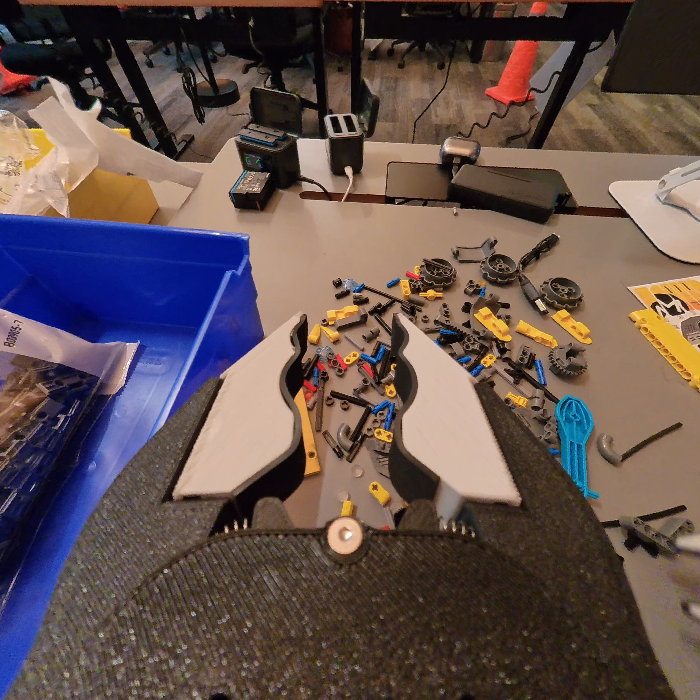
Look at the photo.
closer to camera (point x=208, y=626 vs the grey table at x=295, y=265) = point x=208, y=626
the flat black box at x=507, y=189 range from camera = 37.3 cm
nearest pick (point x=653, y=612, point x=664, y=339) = point x=653, y=612
